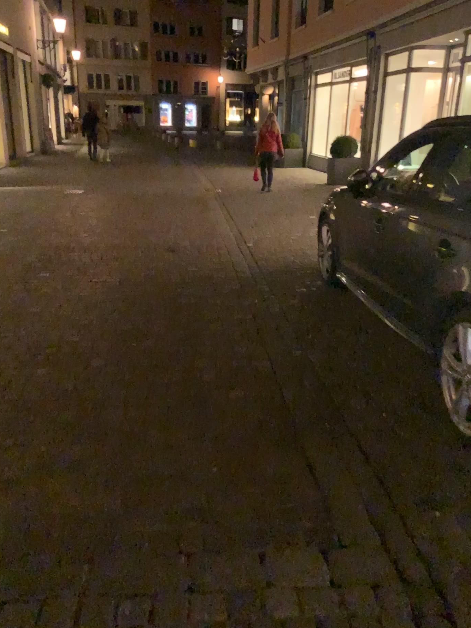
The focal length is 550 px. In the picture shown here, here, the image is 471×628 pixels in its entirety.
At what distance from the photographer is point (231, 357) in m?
3.36

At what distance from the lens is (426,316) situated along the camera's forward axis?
2771 mm

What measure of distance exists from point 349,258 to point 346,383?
136cm

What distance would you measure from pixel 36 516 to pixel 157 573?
523mm

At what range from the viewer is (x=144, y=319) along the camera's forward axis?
396cm

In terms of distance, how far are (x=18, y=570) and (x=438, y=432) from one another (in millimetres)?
1852

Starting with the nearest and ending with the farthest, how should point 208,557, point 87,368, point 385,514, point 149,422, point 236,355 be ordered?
point 208,557, point 385,514, point 149,422, point 87,368, point 236,355

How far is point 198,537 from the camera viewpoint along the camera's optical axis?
1.87 m

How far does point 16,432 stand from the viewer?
97.7 inches

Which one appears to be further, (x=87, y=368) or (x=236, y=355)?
(x=236, y=355)

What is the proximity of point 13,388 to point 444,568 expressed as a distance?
220 centimetres

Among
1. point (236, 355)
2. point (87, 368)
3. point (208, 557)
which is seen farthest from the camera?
point (236, 355)

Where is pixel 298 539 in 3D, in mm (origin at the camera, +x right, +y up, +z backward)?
(215, -776, -1885)

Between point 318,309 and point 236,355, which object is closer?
point 236,355

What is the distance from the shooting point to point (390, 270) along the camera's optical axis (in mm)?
3238

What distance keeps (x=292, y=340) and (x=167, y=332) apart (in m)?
0.85

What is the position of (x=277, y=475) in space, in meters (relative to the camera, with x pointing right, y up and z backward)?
(0.17, -0.66, -2.23)

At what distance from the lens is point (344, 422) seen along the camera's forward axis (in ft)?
8.68

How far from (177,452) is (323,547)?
768 mm

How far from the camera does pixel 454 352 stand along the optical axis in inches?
101

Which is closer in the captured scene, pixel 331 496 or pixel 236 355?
pixel 331 496

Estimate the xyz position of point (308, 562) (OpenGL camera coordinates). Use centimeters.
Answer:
(24, -81, -178)

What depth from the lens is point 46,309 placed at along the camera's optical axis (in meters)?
4.14
